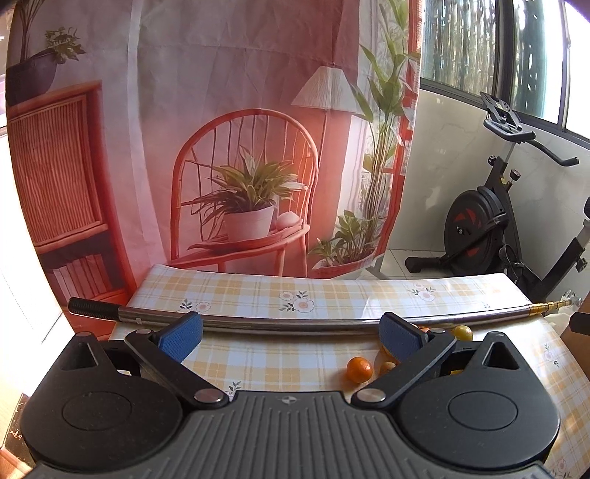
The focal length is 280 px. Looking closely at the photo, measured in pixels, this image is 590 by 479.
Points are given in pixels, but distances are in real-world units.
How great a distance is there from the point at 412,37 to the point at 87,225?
113.6 cm

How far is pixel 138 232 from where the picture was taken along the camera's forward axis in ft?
1.734

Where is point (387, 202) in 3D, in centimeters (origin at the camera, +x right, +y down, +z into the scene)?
(38.1, -18.9, 102.1)

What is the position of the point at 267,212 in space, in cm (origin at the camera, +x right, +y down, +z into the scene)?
(-5.8, -9.7, 70.8)

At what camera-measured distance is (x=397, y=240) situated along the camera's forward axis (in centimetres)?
157.5

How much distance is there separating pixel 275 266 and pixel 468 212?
42.44 inches

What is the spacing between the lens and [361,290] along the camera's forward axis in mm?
542

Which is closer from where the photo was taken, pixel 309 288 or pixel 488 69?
pixel 309 288

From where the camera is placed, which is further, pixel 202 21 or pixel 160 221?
pixel 160 221

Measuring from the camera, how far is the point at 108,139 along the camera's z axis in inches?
15.66

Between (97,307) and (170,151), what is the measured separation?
33.0 centimetres

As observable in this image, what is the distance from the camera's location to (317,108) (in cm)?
63.8

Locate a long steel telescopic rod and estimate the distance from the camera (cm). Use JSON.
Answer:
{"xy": [295, 324], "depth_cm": 41.5}

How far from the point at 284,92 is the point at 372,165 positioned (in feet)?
1.427

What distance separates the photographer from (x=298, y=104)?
23.80 inches

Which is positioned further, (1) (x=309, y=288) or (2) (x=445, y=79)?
(2) (x=445, y=79)

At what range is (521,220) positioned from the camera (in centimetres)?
105.1

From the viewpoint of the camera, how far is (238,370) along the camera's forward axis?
14.25 inches

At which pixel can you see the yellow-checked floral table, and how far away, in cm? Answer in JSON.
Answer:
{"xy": [257, 290], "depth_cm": 52.1}
